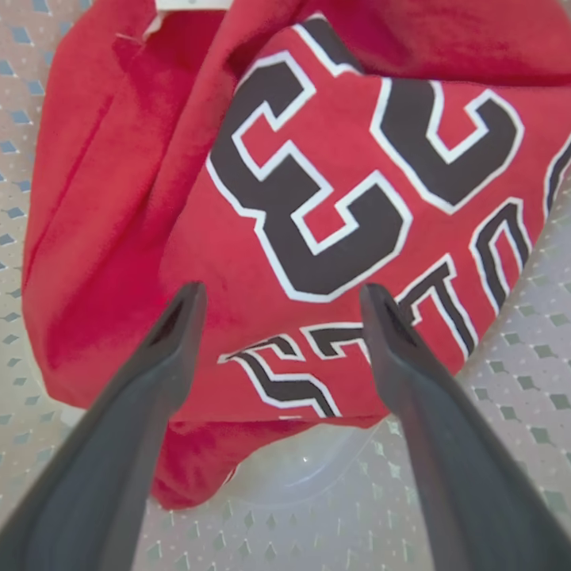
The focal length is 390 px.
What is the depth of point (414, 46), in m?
0.117
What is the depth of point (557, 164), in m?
0.119
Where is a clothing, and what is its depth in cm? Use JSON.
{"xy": [311, 147], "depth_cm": 11.2}
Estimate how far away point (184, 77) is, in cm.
13.8
